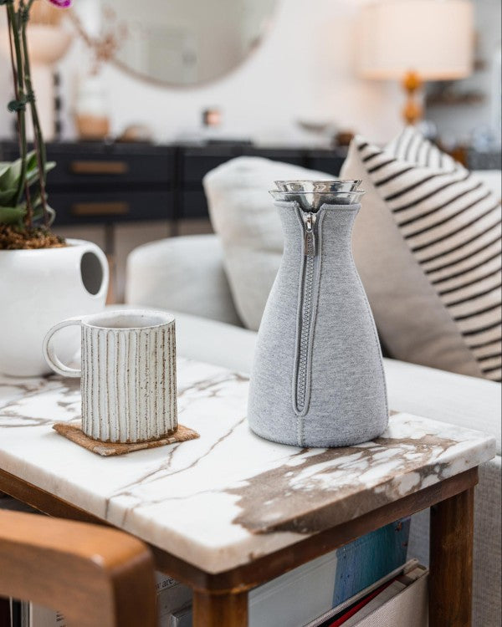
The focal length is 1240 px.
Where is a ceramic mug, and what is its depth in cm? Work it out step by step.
Pixel: (124, 374)
Edges: (109, 311), (140, 441)
Size in pixels = sqrt((140 - 109)**2 + (441 - 311)**2) = 134 px
Real size ~ 12.5 cm
Depth = focal length * real size / size in pixels = 1240 * 12.5 / 134 = 115.7 cm
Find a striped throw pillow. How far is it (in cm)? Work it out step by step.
Pixel: (438, 250)
Edges: (401, 135), (481, 375)
Size in pixels = sqrt((481 - 401)**2 + (375 - 135)**2) = 253 px
Real size ~ 33.5 cm
Depth = focal length * real size / size in pixels = 1240 * 33.5 / 253 = 164.2 cm
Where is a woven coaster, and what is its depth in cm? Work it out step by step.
Pixel: (120, 447)
Edges: (53, 427), (197, 437)
Size in pixels = sqrt((197 - 53)**2 + (437 - 427)**2) = 144 px
Real size ~ 13.5 cm
Depth = focal length * real size / size in pixels = 1240 * 13.5 / 144 = 116.2 cm
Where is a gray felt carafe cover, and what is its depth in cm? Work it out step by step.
Pixel: (318, 339)
Edges: (318, 445), (320, 209)
Size in pixels = sqrt((320 - 318)**2 + (445 - 209)**2) = 236 px
Real size ~ 21.8 cm
Depth = focal length * real size / size in pixels = 1240 * 21.8 / 236 = 114.5 cm
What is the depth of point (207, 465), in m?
1.118
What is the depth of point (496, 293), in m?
1.630
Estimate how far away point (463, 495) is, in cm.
118.7
